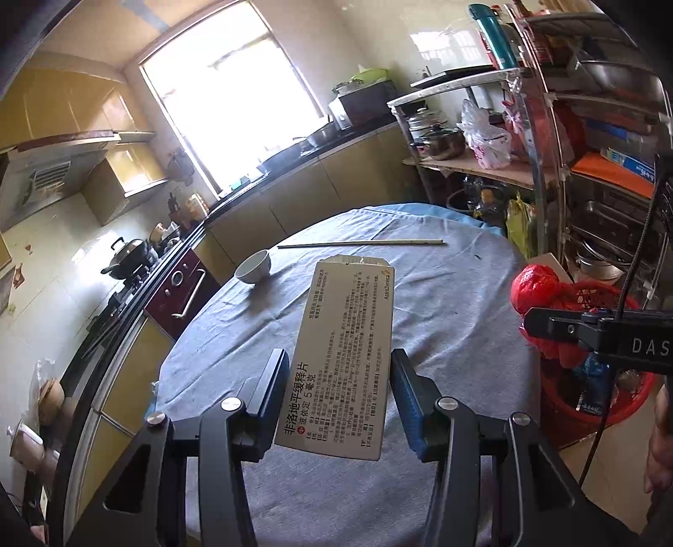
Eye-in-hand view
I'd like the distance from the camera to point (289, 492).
I'd say 0.228 metres.
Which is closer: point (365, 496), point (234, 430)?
Point (234, 430) is closer to the camera.
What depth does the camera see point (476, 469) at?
Somewhere near 0.047 metres.
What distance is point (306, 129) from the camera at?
Around 1.798 metres.
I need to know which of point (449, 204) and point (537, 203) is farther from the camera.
The farther one is point (449, 204).
